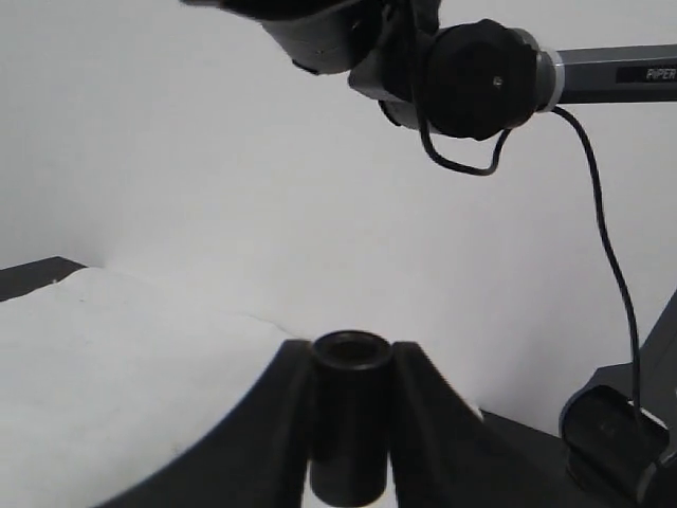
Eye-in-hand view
Say which is more distant from the camera: point x=37, y=139 or the black cylindrical sleeve seen at x=349, y=434.
A: the black cylindrical sleeve seen at x=349, y=434 B: point x=37, y=139
Answer:
B
How far does point x=596, y=266 lie from the point of view of this shot?
A: 32.2 centimetres B: 66.5 centimetres C: 15.6 centimetres
Answer:
B
please estimate depth for point x=180, y=451
A: 92.9 centimetres B: 45.3 centimetres
Answer:
B
In the actual world, point x=457, y=157 is how far from the black cylindrical sleeve seen at x=349, y=434?
A: 32.1 centimetres B: 59.6 centimetres
Answer:
B
Which is at a greater distance from the camera, point x=457, y=157 or point x=17, y=253?
A: point x=457, y=157 B: point x=17, y=253
Answer:
B
